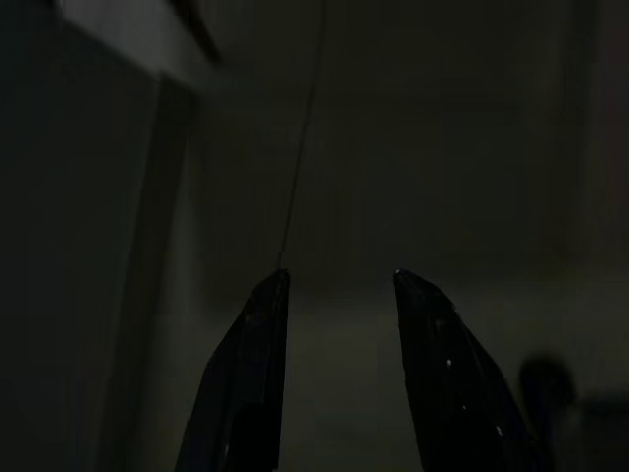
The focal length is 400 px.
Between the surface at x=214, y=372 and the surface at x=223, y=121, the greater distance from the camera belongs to the surface at x=223, y=121.
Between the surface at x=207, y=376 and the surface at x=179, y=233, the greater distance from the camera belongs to the surface at x=179, y=233.
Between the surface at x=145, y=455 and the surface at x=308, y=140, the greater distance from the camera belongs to the surface at x=145, y=455.
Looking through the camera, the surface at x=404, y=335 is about 98 mm away.
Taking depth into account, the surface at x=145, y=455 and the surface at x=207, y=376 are 966 mm apart.
